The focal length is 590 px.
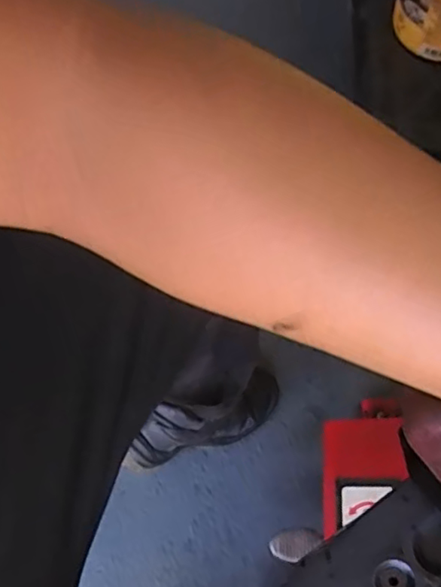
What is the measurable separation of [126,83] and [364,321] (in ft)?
0.317

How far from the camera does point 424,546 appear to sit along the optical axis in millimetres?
250

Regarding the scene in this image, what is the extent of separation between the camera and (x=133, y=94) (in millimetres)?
170

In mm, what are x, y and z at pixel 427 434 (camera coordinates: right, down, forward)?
(97, 66, 270)

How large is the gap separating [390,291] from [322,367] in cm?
80.3

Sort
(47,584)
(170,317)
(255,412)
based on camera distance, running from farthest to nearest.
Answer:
(255,412) → (170,317) → (47,584)

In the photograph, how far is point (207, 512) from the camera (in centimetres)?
85.1

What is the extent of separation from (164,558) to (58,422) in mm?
535

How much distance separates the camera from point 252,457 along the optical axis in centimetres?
88.3

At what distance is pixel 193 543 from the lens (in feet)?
2.727

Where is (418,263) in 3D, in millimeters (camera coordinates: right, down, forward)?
(58, -9, 171)

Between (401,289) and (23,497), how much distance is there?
288 millimetres

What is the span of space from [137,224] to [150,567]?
29.73 inches

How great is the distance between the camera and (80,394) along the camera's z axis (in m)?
0.382

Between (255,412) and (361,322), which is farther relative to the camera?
(255,412)

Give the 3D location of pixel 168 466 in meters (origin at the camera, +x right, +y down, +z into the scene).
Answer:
(-0.077, 0.260, 0.874)

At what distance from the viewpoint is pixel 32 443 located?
1.208 feet

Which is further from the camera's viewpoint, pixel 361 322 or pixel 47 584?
pixel 47 584

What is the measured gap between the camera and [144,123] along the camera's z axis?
0.563ft

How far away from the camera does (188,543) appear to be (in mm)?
831

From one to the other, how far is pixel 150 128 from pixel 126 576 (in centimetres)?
79.0

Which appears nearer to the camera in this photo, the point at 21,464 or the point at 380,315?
the point at 380,315

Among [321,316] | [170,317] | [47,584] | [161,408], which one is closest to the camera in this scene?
[321,316]
